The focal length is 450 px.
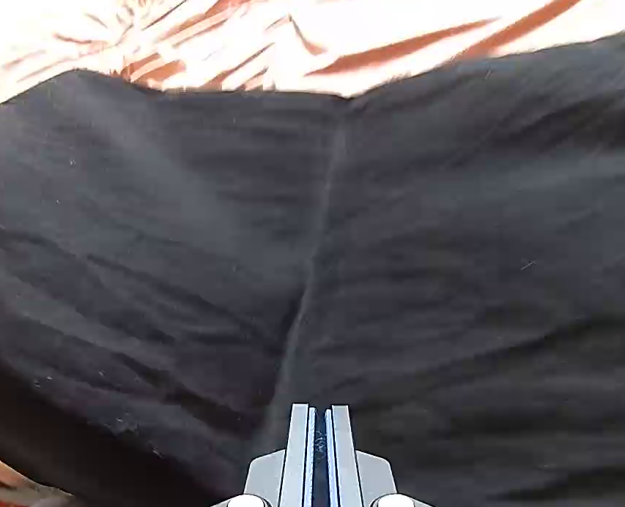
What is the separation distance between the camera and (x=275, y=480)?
0.269 feet

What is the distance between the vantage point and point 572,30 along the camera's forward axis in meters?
0.267

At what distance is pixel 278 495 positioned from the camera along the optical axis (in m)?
0.077

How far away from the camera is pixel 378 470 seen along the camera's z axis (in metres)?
0.085
